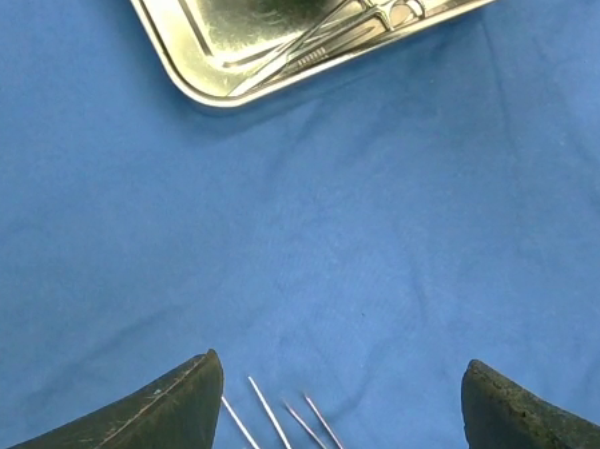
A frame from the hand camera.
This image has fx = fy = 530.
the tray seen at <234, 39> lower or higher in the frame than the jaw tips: Higher.
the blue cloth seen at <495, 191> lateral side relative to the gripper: Right.
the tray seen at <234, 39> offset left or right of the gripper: Left by 6.7 cm.
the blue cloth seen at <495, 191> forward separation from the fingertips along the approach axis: 21.9 cm.
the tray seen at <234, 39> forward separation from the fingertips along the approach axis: 24.5 cm.
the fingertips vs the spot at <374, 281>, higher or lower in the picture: Lower.
